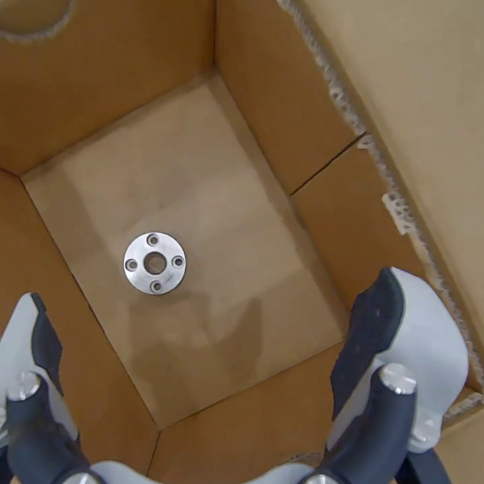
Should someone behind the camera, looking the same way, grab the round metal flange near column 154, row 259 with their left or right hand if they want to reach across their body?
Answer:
Right
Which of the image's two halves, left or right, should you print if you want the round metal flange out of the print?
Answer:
Right
